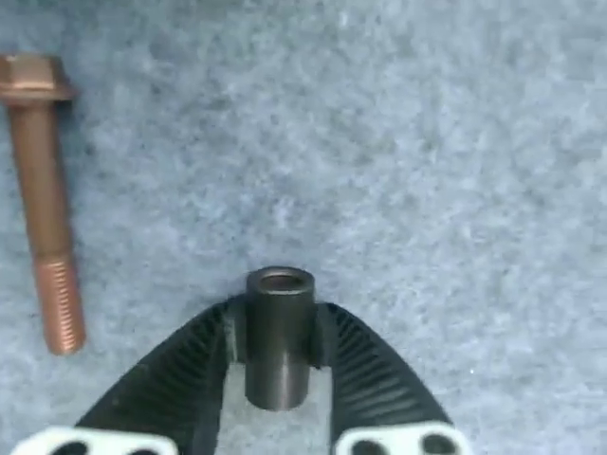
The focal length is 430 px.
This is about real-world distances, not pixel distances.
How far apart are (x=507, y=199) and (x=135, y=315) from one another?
106mm

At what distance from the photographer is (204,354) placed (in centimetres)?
9.5

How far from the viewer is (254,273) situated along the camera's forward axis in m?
0.114

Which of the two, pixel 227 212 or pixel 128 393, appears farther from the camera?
pixel 227 212

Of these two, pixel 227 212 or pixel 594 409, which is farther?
pixel 594 409

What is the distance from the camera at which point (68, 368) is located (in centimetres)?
12.3

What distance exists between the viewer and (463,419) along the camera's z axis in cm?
13.3

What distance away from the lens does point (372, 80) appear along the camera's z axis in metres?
0.104

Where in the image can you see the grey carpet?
[446, 161]

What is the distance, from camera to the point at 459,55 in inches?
4.09

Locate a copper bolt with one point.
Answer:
(38, 190)

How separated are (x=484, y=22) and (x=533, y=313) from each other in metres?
0.080

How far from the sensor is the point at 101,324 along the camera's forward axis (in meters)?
0.120

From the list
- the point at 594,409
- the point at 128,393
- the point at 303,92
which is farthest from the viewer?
the point at 594,409

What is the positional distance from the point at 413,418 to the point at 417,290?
0.148 feet

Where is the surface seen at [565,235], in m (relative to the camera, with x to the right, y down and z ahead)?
(0.073, 0.004, 0.118)

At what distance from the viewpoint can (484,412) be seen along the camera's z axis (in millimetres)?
133

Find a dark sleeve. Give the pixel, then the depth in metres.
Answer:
[280,355], 0.107 metres

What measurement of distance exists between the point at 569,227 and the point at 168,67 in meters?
0.112

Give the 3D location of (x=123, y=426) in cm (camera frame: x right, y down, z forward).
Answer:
(-3.1, 3.7, 7.7)
